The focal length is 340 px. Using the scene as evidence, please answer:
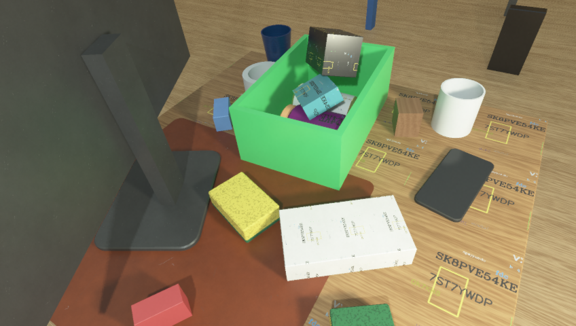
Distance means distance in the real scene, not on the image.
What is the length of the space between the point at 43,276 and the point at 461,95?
0.707 m

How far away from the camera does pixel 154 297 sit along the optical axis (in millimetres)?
420

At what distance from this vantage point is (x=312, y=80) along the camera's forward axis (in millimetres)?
625

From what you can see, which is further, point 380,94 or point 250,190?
point 380,94

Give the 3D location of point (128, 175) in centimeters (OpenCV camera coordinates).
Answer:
(-29.7, 2.3, 62.9)

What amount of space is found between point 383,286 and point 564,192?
1.253 metres

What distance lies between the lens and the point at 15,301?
296mm

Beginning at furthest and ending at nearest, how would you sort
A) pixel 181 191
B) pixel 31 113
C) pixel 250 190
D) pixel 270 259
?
pixel 181 191 > pixel 250 190 > pixel 270 259 > pixel 31 113

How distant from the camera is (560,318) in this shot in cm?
97.7

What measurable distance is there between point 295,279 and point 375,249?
0.385ft

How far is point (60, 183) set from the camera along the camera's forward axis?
13.77 inches

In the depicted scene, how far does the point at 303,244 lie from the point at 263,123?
208 millimetres

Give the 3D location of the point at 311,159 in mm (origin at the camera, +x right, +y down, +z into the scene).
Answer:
(39, -5, 559)

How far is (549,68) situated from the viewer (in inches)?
75.29

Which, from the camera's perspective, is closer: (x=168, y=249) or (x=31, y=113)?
(x=31, y=113)

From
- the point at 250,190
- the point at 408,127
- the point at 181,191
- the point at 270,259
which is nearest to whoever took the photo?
the point at 270,259

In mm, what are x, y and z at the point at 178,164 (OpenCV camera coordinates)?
(-208, 2, 641)

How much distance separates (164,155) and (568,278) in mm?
1249

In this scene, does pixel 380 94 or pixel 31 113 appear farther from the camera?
pixel 380 94

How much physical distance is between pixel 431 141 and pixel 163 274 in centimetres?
52.3

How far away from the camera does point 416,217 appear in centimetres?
52.7

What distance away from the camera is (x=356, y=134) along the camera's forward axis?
22.93 inches

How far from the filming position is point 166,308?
16.10 inches
